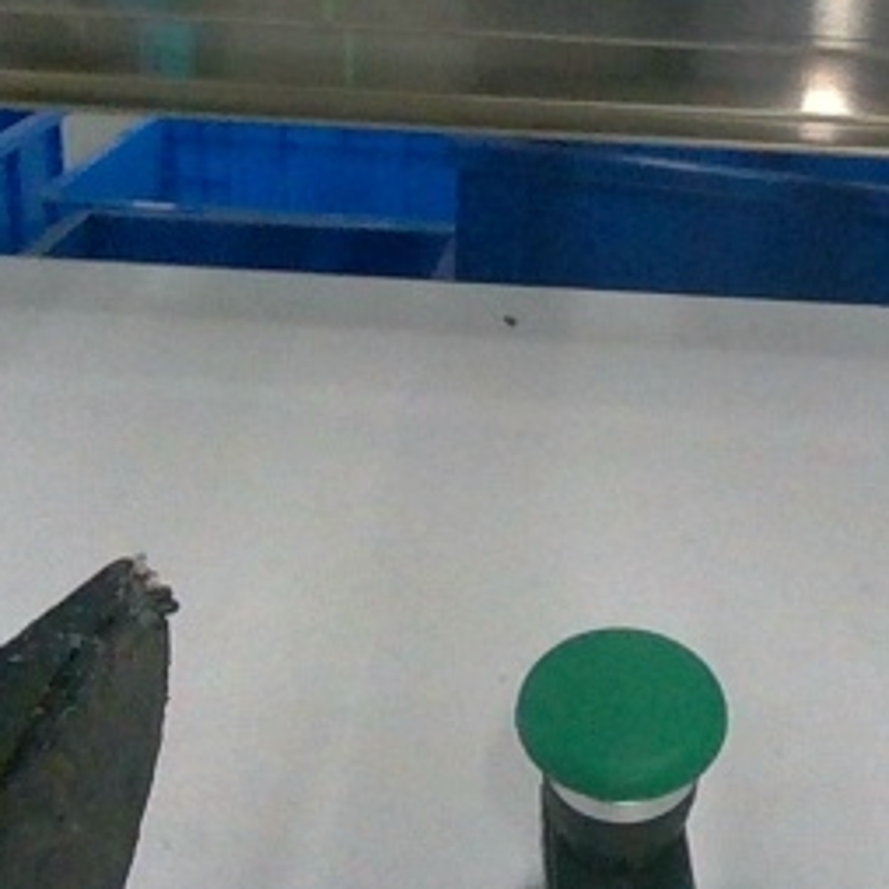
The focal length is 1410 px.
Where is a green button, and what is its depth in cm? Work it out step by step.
Pixel: (621, 715)
Edges: (516, 715), (726, 715)
Span in the image = 726 − 516 = 210 px
Physical span ≈ 3.7 cm
Depth = focal length × physical span ÷ span in the image = 1410 × 3.7 ÷ 210 = 24.8 cm
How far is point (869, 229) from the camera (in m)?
0.773
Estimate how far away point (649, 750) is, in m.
0.241
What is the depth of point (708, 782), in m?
0.328
